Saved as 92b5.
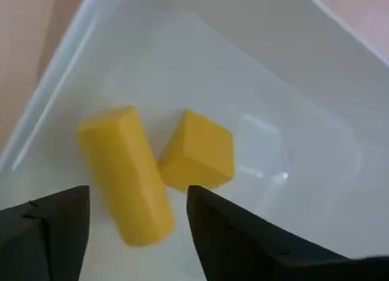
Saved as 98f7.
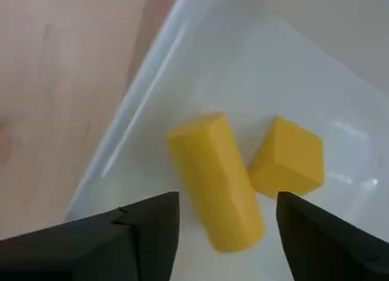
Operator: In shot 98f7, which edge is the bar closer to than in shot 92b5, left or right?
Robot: Right.
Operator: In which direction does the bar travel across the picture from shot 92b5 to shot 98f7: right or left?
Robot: Right.
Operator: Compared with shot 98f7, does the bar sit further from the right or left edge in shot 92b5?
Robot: Right.
